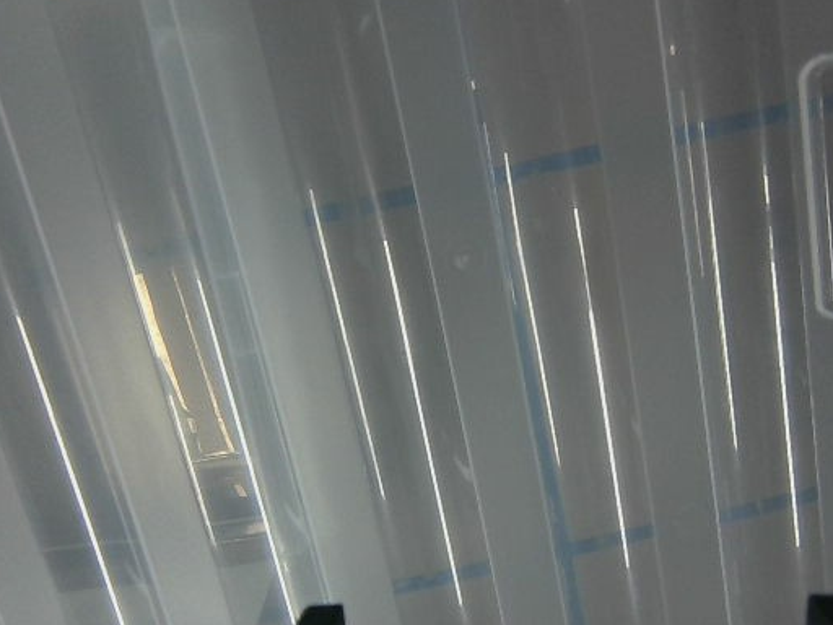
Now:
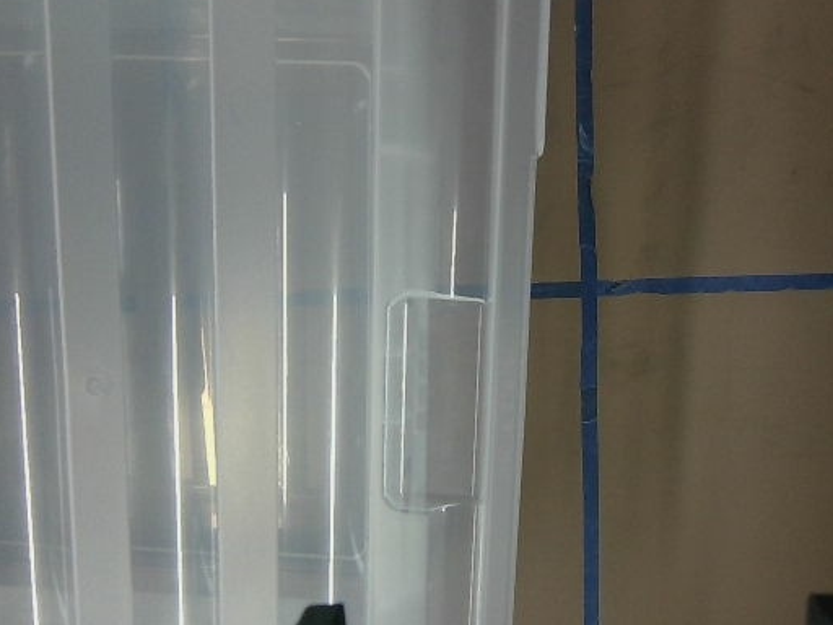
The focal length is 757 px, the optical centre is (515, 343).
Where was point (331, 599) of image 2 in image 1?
[268, 558]
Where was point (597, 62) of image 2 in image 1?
out of view
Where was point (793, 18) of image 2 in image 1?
out of view
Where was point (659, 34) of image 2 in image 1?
out of view
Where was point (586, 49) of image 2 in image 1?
out of view
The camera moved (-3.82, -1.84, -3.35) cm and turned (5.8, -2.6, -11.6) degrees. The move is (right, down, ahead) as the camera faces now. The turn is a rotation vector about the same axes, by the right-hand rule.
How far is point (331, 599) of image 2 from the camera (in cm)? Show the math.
In image 1: (268, 558)
Lens distortion: small
Corrected for the turn = (268, 558) rotated by (-5.8, 2.6, 11.6) degrees = (252, 587)
Shift in x = 252 - 331 = -79 px
Pixels from centre = 252 - 515 = -263 px
Depth = (focal length · move right - pixels from centre · move ahead) / shift = (757 · (-3.82) - (-263) · (-3.35)) / (-79) = (-2891.74 - 881.05) / (-79) = -3772.79 / (-79) = 47.8 cm
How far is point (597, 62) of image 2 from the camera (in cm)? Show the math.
In image 1: out of view, so can't triangulate
Depth ≈ 44.1 cm
